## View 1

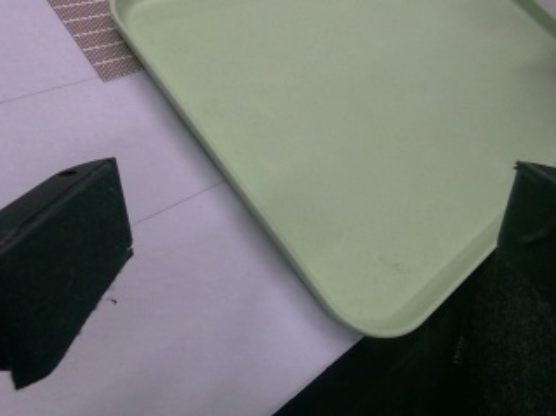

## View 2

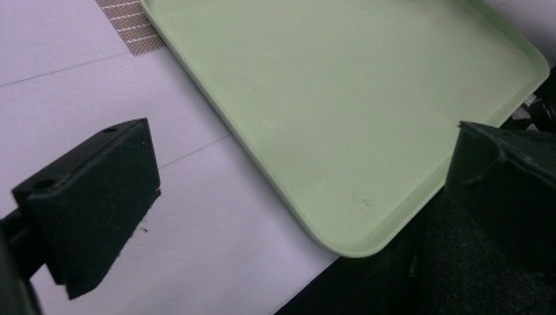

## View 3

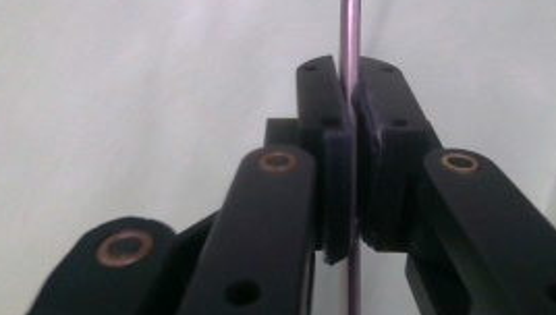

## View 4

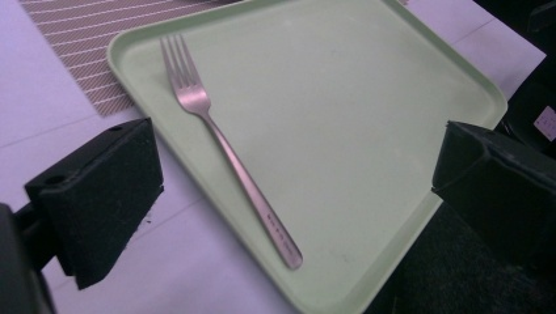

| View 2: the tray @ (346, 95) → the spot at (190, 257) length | 17cm |
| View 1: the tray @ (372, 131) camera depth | 24cm |
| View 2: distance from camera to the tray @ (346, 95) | 24cm |
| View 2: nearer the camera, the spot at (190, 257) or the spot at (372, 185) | the spot at (190, 257) |
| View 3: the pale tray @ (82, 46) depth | 15cm |
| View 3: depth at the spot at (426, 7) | 16cm |
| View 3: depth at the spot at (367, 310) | 15cm |
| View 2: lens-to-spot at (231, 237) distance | 17cm |
